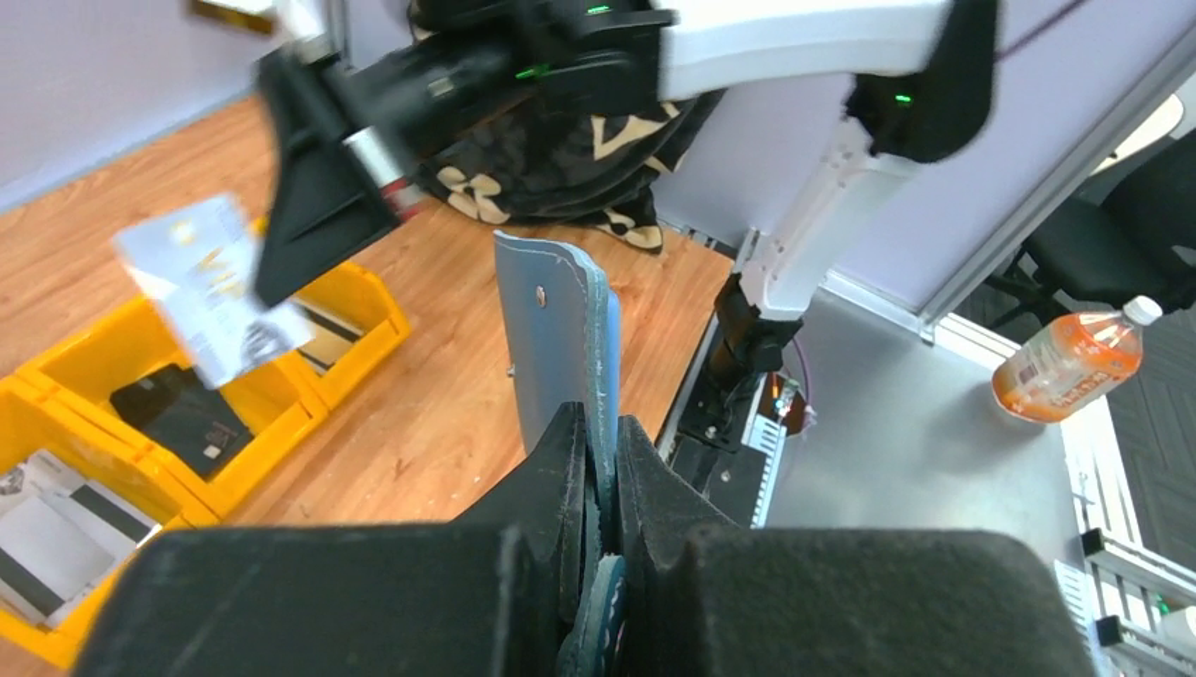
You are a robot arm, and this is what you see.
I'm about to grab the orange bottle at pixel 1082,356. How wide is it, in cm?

Roughly 10.5 centimetres

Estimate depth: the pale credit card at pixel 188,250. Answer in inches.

Roughly 11.8 inches

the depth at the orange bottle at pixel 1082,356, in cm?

Roughly 73.0 centimetres

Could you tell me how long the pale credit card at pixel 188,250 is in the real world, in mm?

Roughly 84 millimetres

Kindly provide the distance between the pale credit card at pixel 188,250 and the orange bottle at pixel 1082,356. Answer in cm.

Roughly 89.6 centimetres

